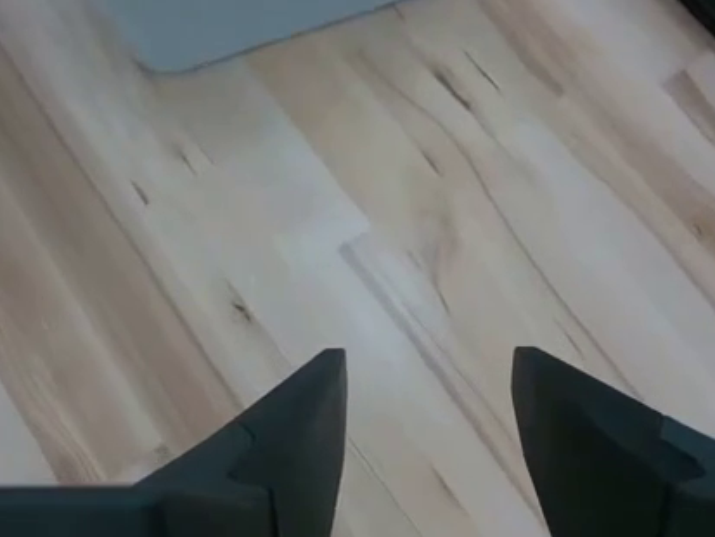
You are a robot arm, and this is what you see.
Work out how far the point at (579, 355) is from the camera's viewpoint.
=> roughly 25.9 cm
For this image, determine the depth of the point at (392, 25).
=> roughly 30.6 cm
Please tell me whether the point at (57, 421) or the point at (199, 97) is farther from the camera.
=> the point at (199, 97)
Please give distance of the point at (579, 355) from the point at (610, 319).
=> roughly 2.4 cm
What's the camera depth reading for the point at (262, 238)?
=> roughly 27.1 cm
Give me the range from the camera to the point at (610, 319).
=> roughly 26.4 cm
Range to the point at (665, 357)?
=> roughly 26.0 cm
